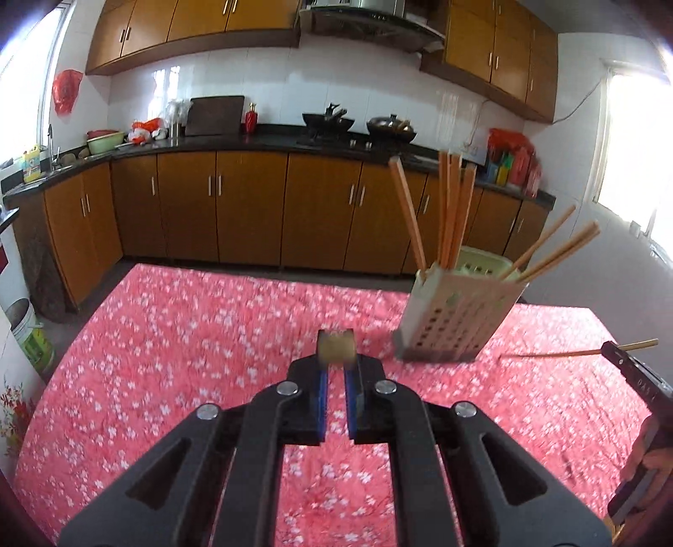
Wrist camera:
Q: What is the true 3D distance from the red flowered cloth at pixel (x=168, y=337) to the holder at pixel (x=456, y=320)? In centimeters, please.
A: 35.3 centimeters.
Q: Find the distance between the red flowered cloth at pixel (x=168, y=337) and the camera. In centimeters, please.
A: 27.1 centimeters.
Q: From this vantage point, how far off is the holder at pixel (x=456, y=320)? In centimeters, please.
A: 27.3 centimeters.
Q: What is the depth value of the spot at pixel (x=462, y=113)? In centimeters, please.
A: 154.3 centimeters.
